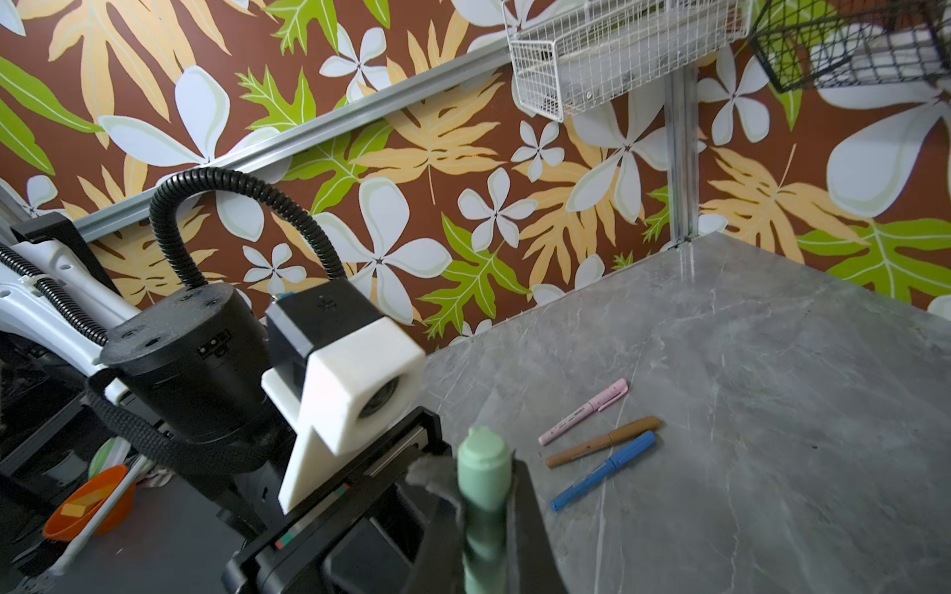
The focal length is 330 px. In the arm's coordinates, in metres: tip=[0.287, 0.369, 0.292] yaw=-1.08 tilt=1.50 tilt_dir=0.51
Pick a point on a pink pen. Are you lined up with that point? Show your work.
Pink pen: at (583, 411)
Spot straight below the gripper: below the image
Offset right in the image: about 0.057 m
Offset up in the image: about 0.242 m
Image right, in the arm's axes = (cos(yaw), sin(yaw)) = (cos(-1.08), sin(-1.08)) = (0.471, -0.882)
Image up, in the arm's axes = (-sin(yaw), cos(yaw)) = (0.882, 0.471)
Move = offset right * image right + offset up * image up = 0.057 * (0.471, -0.882) + 0.242 * (0.882, 0.471) = (0.240, 0.064) m
Target = tip + move = (0.287, 0.369) + (0.240, 0.064) = (0.527, 0.433) m
Length of the move = sqrt(0.240^2 + 0.064^2) = 0.248 m
Lined up (within 0.02 m)? 0.248 >= 0.02, so no
